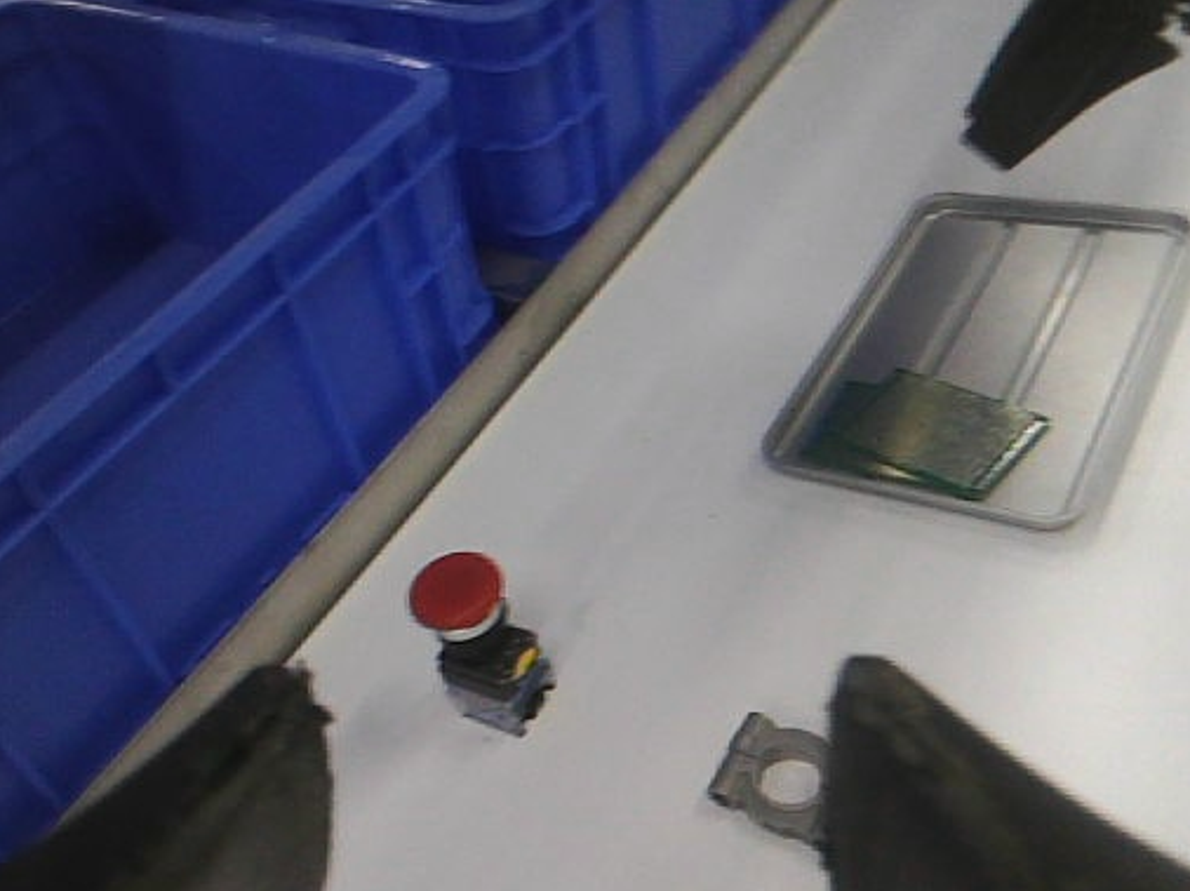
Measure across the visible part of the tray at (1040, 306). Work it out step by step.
Physical size: about 14.0 cm
Edges: (850, 315), (1154, 381)
Size in the image = sqrt((1154 - 850)^2 + (381 - 315)^2) = 311 px
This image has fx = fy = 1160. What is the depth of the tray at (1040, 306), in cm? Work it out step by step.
Depth = focal length * physical size / size in the image = 1160 * 14.0 / 311 = 52.2 cm
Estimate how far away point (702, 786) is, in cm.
42.5
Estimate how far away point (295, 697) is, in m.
0.107
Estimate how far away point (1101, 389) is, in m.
0.515
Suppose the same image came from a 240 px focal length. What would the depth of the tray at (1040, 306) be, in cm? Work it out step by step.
Depth = focal length * physical size / size in the image = 240 * 14.0 / 311 = 10.8 cm
